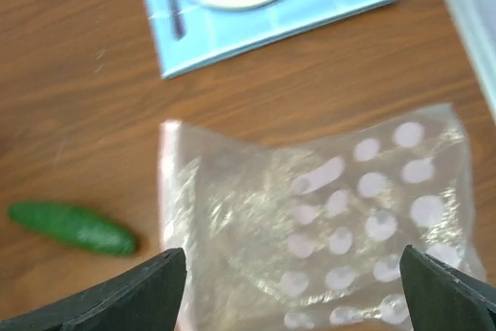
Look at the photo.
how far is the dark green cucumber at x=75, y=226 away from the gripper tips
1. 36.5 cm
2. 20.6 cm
1.
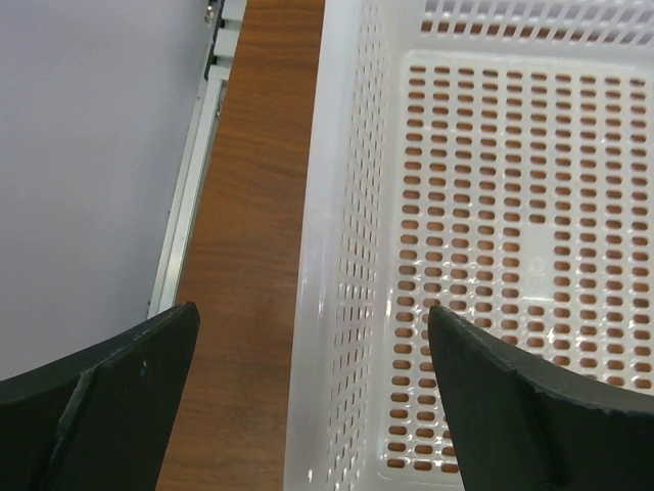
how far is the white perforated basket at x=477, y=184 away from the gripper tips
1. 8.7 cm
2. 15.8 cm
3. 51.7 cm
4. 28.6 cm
2.
